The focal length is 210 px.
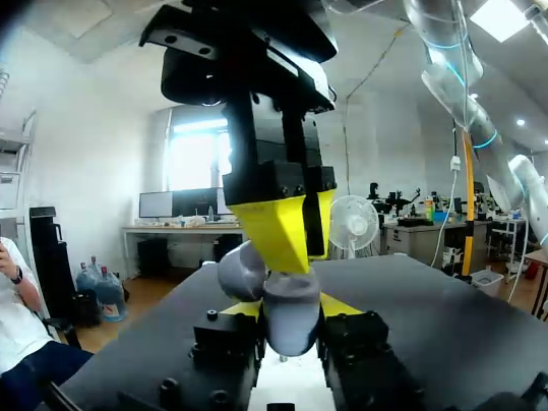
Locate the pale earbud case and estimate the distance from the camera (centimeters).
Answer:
[291,315], 8.4 centimeters

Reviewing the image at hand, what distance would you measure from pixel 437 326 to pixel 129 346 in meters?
0.46

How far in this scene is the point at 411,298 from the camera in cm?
31.9

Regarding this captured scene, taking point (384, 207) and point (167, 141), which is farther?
point (167, 141)

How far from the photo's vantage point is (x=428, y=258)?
1.24 meters

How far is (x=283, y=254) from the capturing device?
0.09 metres

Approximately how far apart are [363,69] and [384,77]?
468mm

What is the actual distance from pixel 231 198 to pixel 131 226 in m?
2.89

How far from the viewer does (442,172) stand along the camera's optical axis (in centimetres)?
254.6

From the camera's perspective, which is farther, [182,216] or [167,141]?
[167,141]

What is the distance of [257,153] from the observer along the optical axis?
0.07m

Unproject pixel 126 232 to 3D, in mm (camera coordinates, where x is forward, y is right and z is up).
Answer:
(2355, -1982, -335)

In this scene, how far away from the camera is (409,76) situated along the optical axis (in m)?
2.29

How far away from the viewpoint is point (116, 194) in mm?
2244

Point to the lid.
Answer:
(241, 271)

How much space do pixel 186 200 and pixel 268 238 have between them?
279.0cm

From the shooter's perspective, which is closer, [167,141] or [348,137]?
[348,137]

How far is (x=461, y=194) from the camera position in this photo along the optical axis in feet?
7.91

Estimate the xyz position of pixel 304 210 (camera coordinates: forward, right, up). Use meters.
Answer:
(0.108, 0.015, -0.002)
